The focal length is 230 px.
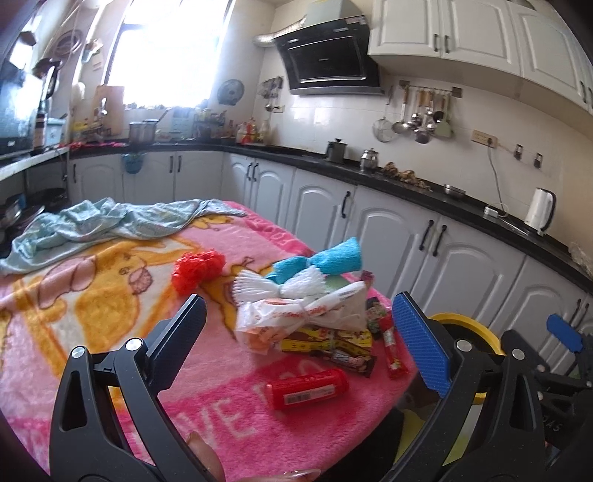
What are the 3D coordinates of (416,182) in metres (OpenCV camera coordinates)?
(0.683, -0.299, 1.147)

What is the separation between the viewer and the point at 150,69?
1.333m

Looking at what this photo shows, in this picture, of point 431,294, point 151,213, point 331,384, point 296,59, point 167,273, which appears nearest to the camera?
point 331,384

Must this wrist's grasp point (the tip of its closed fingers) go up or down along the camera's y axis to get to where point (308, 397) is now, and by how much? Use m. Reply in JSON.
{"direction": "down", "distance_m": 0.134}

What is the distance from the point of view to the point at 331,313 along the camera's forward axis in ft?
0.894

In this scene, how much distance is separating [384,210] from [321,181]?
0.366 m

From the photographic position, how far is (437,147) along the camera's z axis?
3.698ft

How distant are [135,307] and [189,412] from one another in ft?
0.622

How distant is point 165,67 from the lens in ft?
4.686

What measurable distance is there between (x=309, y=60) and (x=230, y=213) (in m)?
1.527

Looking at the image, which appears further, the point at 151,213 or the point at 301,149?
the point at 301,149

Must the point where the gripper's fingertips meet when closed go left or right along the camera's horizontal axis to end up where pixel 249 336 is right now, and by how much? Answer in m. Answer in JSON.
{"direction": "left", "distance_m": 0.052}

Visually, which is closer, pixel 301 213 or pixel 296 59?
pixel 301 213

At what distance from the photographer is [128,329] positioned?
231mm

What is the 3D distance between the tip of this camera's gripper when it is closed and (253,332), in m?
0.133

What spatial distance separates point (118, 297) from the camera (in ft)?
0.909

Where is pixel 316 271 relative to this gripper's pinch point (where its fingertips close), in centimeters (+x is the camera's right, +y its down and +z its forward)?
(2.8, 1.3, 17.4)

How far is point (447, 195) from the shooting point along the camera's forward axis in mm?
1033

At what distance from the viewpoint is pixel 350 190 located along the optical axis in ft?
3.319

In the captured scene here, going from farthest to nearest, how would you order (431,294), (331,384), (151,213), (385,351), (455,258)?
(431,294) > (455,258) > (151,213) > (385,351) > (331,384)

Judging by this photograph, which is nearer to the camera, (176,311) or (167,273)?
(176,311)

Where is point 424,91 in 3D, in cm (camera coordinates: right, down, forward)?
(82.9, -93.1, 107.8)

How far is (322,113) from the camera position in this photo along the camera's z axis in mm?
1690

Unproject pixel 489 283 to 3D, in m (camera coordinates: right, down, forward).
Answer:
(0.722, 0.181, 0.613)

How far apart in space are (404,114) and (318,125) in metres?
0.749

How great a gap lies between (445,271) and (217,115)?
2.308 metres

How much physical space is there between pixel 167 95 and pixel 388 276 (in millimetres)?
2290
